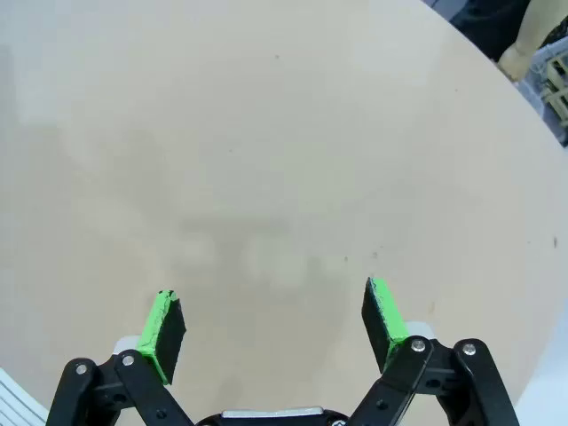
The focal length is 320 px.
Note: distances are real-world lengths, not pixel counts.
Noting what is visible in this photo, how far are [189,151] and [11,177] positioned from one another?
18.2 centimetres

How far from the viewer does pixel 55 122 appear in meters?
0.236

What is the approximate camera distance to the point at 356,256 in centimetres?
27.0

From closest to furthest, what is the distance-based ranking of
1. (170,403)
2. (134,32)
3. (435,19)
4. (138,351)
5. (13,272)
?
(170,403) → (138,351) → (13,272) → (134,32) → (435,19)

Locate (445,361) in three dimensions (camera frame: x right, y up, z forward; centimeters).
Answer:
(5.2, -4.6, 8.8)

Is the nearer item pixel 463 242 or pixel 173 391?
pixel 173 391

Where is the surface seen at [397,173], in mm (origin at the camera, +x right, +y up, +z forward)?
(106, 43, 287)

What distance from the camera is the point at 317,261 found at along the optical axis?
0.866ft

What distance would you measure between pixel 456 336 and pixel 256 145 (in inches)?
10.67

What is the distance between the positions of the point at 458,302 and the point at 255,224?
21.7 cm

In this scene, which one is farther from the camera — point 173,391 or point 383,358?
point 173,391

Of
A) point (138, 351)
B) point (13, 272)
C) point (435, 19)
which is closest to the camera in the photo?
point (138, 351)

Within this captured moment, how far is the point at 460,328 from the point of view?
0.284 m

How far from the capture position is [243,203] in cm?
25.9

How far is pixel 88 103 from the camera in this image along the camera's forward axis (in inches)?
9.62

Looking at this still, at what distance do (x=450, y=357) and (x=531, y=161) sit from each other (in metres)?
0.379

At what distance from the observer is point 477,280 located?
11.51 inches

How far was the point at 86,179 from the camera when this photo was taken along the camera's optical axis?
237 millimetres

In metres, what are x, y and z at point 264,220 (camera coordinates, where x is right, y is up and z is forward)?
(-0.017, -0.001, 0.260)

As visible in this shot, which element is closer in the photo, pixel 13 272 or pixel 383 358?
pixel 383 358

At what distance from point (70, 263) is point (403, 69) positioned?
374 millimetres

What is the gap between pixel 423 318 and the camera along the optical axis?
0.905ft

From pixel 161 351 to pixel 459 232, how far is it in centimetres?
29.5
